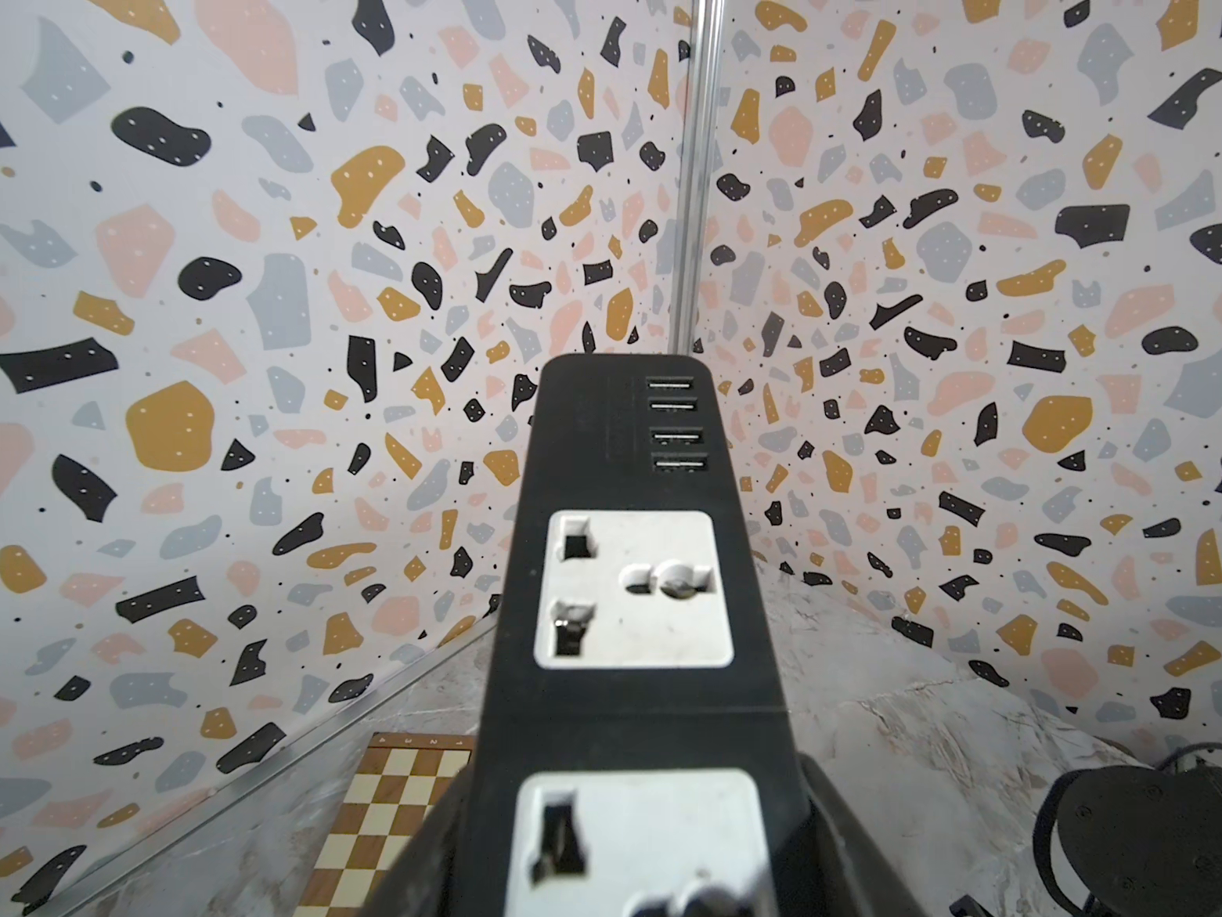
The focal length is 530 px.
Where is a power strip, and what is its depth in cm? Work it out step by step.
Position in the image: (640, 853)
Opposite edges: (510, 854), (767, 854)
Apparent span = 767 - 510 = 257 px
True span ≈ 3.0 cm
Depth = focal length × true span / apparent span = 530 × 3.0 / 257 = 6.2 cm
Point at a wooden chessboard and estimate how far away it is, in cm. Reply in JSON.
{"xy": [410, 765], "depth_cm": 50.8}
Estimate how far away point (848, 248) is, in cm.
65.9
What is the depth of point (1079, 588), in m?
0.613
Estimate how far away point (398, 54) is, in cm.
43.6
